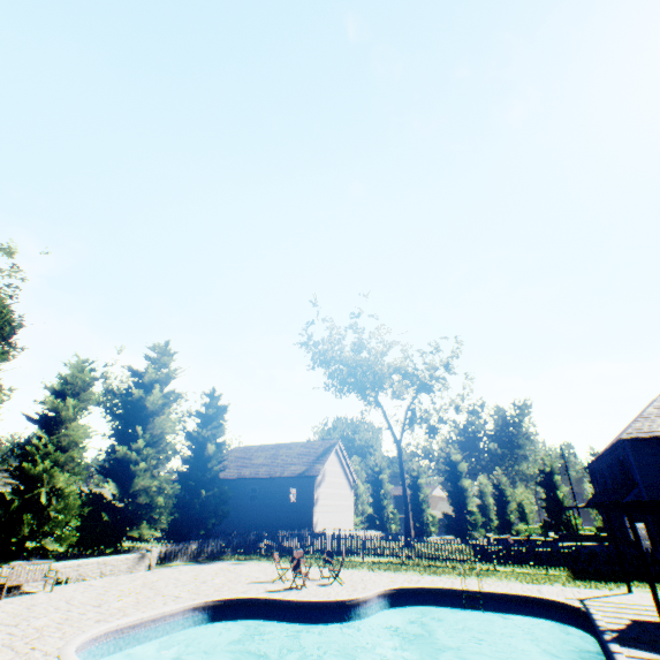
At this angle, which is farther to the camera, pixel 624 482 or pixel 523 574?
pixel 624 482

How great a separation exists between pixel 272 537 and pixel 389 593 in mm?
14545

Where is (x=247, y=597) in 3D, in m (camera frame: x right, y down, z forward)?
(-3.09, 9.98, 14.05)

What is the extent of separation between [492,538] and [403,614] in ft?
70.0

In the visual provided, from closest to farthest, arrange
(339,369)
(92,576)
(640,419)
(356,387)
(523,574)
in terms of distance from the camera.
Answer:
1. (92,576)
2. (523,574)
3. (640,419)
4. (356,387)
5. (339,369)

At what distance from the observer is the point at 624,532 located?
2900 centimetres

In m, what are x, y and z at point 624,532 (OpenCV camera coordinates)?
(22.80, 15.76, 29.00)

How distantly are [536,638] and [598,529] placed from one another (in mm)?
37576

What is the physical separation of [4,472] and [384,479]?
4424cm

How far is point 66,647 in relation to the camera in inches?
351

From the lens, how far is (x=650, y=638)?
987 cm

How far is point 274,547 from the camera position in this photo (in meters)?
27.4

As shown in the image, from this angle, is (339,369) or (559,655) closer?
(559,655)

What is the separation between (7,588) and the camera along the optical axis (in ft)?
47.8

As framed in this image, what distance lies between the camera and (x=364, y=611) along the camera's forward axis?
1421 centimetres

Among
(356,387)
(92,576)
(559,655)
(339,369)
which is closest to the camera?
(559,655)

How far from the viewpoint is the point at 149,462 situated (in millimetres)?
23664

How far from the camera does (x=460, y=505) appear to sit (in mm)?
48432

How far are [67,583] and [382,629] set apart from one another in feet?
44.6

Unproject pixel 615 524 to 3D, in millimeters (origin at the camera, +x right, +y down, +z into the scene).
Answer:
(24154, 16559, 31694)

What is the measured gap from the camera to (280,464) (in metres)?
42.7

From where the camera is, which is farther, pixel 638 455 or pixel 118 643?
pixel 638 455

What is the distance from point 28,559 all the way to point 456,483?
45579 mm
